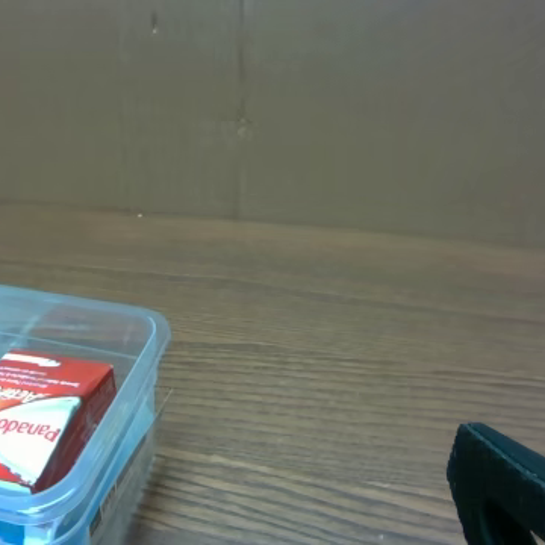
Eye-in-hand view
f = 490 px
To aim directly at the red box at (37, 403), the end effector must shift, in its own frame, down.
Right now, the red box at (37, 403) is 19 cm from the gripper tips.
